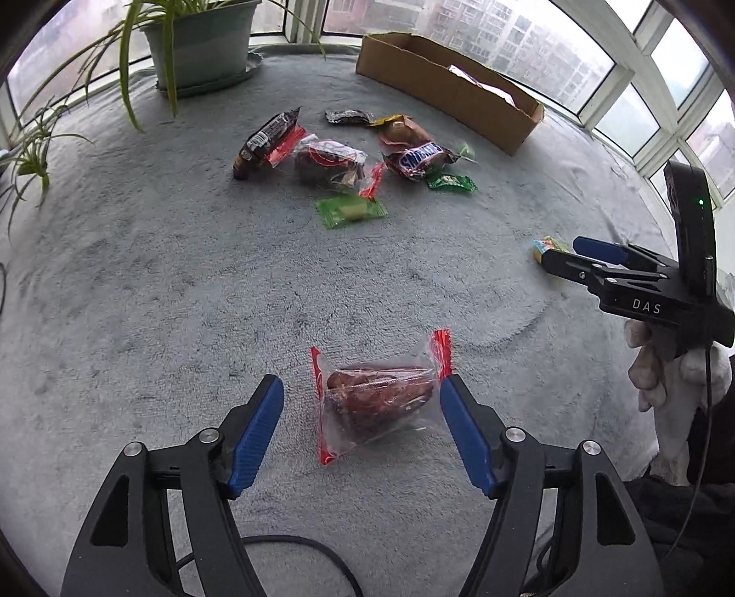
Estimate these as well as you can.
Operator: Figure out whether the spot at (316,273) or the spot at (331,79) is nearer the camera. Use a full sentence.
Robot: Between the spot at (316,273) and the spot at (331,79), the nearer to the camera turns out to be the spot at (316,273).
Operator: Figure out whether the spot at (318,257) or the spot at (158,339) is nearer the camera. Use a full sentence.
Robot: Between the spot at (318,257) and the spot at (158,339), the nearer to the camera turns out to be the spot at (158,339).
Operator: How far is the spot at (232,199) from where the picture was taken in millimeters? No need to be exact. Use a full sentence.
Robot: Relative to the camera, the spot at (232,199) sits at a depth of 173 mm.
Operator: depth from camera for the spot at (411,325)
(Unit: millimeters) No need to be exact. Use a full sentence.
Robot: From the lens, the spot at (411,325) is about 164 mm away.
